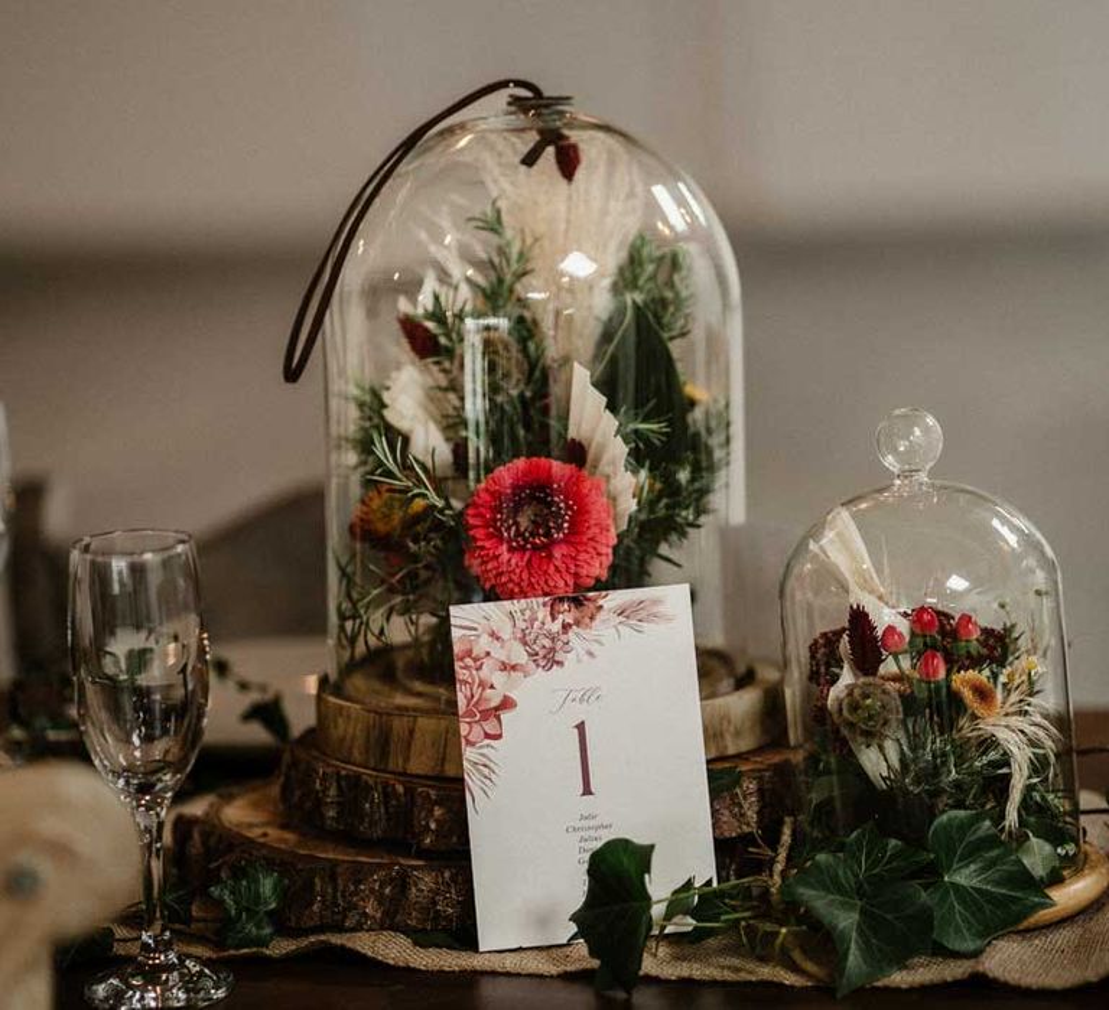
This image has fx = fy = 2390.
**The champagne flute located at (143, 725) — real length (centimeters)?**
20.3 cm end to end.

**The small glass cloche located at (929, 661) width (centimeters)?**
Just about 12.6 cm.

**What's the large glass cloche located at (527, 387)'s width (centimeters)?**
I'd say 21.2 cm.

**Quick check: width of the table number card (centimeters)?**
About 11.2 cm, judging by the image.

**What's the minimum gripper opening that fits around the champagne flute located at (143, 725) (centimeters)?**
Around 5.2 cm across.

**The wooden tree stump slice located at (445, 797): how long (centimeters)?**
23.7 cm.

